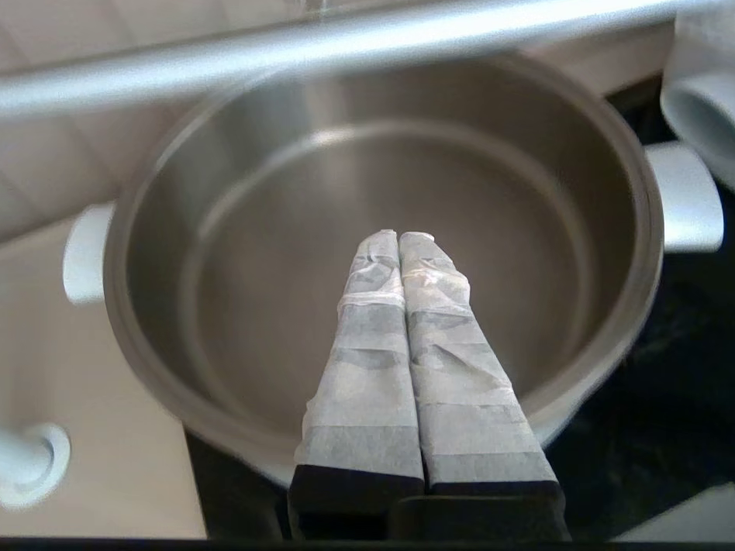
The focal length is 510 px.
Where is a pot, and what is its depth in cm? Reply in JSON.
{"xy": [470, 150], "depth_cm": 42.6}
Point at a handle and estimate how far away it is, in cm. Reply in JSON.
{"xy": [687, 189], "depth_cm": 30.5}
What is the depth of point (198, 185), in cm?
39.0
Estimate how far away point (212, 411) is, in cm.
25.0
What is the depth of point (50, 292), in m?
0.441
